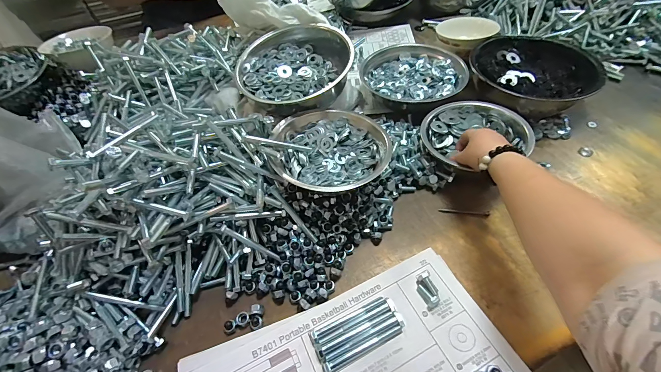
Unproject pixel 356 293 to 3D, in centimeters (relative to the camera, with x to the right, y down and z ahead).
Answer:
(3.7, 15.0, 40.8)

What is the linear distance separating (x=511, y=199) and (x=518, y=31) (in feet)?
2.25

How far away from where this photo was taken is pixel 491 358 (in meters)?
0.35

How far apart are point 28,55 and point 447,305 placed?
42.15 inches

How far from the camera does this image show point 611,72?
67.8 centimetres

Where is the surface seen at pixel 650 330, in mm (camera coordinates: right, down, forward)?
(191, 86, 174)

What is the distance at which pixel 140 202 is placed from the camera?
367 millimetres

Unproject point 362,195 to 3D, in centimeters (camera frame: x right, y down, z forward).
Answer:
(5.1, 1.5, 46.9)

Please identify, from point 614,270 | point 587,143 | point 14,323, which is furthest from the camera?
point 587,143

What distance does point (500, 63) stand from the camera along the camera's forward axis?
0.63 m

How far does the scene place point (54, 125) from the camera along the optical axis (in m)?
0.57

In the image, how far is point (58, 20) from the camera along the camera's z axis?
66.09 inches

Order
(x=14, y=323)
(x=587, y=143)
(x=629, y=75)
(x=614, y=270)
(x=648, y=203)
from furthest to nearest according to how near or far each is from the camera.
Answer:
(x=629, y=75) → (x=587, y=143) → (x=648, y=203) → (x=14, y=323) → (x=614, y=270)

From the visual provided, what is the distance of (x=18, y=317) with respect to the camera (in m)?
0.37

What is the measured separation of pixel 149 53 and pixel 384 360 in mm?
720

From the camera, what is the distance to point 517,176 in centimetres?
34.2

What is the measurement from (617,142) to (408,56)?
1.487 feet

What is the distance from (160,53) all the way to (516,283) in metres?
0.76

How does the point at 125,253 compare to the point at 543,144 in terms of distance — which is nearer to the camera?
the point at 125,253

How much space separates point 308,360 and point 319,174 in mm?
244

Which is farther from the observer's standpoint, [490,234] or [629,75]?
[629,75]

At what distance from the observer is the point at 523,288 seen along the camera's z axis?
0.40 meters
